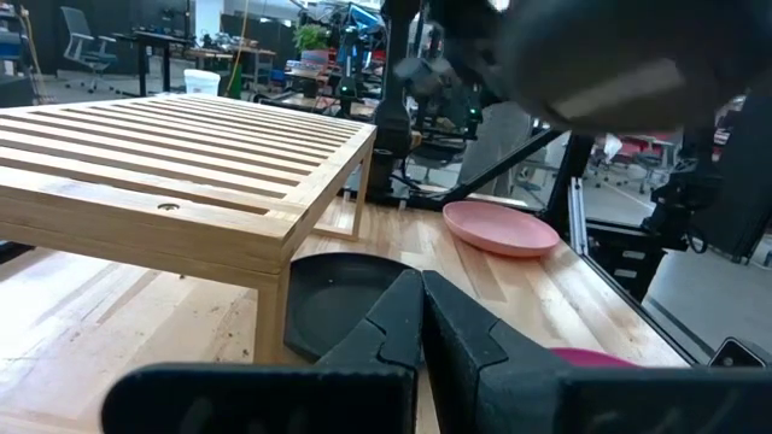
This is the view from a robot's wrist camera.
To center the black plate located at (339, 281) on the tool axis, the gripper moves 6.9 cm left and 16.9 cm down.
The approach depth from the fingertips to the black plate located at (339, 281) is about 31.0 cm.
